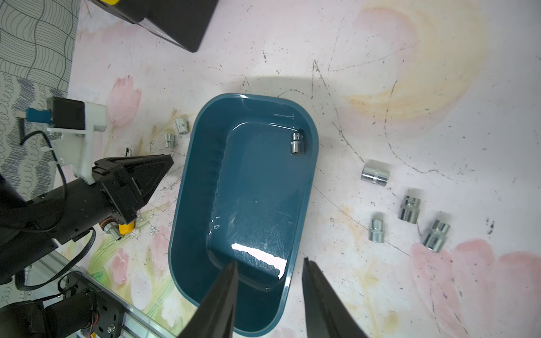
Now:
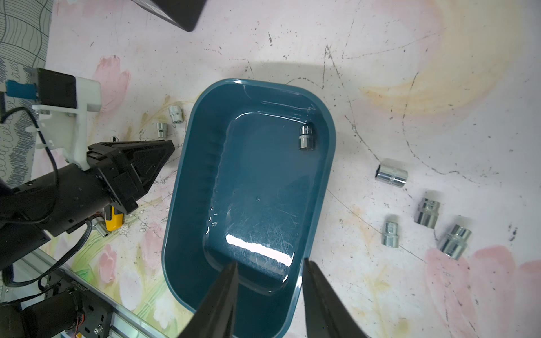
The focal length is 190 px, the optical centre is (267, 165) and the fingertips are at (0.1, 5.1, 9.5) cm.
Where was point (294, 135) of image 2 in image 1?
[287, 141]
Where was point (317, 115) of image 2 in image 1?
[305, 123]
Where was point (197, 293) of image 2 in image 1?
[203, 288]
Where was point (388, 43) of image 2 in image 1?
[369, 56]
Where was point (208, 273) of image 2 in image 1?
[211, 272]
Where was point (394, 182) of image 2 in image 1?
[377, 181]
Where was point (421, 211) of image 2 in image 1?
[403, 207]
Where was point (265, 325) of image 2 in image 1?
[262, 317]
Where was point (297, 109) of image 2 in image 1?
[290, 117]
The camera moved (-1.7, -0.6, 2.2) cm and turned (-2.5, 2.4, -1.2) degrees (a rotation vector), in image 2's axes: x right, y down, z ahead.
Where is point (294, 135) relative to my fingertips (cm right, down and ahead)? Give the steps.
In image 1: (287, 141)
Lens distortion: small
With the camera's turn undone = (287, 141) rotated by (2.5, -2.4, 1.2) degrees = (280, 133)
Parallax in x = 280 - 294 = -14 px
Pixels from centre = 280 - 267 = 13 px
Depth = (focal length * move right - pixels from centre * move ahead) / parallax = (190 * (-1.7) - 13 * 2.2) / (-14) = (-323 - 28.6) / (-14) = -351.6 / (-14) = 25.1 cm
Right of the camera ≈ 3.6 cm
Down from the camera ≈ -3.7 cm
Offset = (right, down, depth) - fingertips = (3.6, -3.7, 25.1) - (0.1, 5.1, 9.5) = (3.5, -8.8, 15.6) cm
If I closed now, would that point be between the fingertips? no
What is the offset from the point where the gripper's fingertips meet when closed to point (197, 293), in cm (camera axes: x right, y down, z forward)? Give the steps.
In image 1: (203, 288)
Lens distortion: small
With the camera's turn undone = (203, 288) rotated by (2.5, -2.4, 1.2) degrees = (193, 277)
Parallax in y = 277 - 293 = -16 px
Pixels from centre = 277 - 165 = 112 px
Depth = (focal length * move down - pixels from centre * move ahead) / parallax = (190 * (-0.6) - 112 * 2.2) / (-16) = (-114 - 246.4) / (-16) = -360.4 / (-16) = 22.5 cm
Right of the camera ≈ -8.3 cm
Down from the camera ≈ 14.1 cm
Offset = (right, down, depth) - fingertips = (-8.3, 14.1, 22.5) - (0.1, 5.1, 9.5) = (-8.4, 9.0, 13.0) cm
If I closed now, would that point be between the fingertips? no
